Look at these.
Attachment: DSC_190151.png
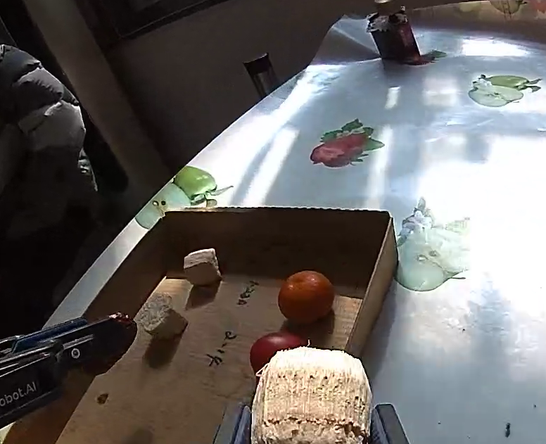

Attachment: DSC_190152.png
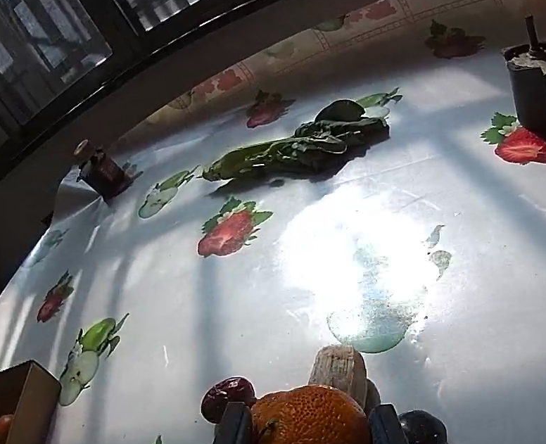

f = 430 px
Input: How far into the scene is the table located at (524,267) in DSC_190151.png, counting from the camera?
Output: I'd estimate 231mm.
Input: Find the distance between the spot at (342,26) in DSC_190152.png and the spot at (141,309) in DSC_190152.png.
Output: My estimate is 443mm.
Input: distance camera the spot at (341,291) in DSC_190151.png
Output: About 270mm.
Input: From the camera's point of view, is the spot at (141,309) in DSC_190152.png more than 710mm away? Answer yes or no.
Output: No.
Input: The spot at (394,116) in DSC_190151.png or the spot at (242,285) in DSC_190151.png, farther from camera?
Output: The spot at (394,116) in DSC_190151.png, I'd say.
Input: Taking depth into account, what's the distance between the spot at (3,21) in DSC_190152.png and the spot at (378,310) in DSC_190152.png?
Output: Estimated: 1753mm.
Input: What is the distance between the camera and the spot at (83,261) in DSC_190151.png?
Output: The depth is 1129mm.
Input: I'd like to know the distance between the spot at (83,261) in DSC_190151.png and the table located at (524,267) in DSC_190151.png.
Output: It's about 1132mm.
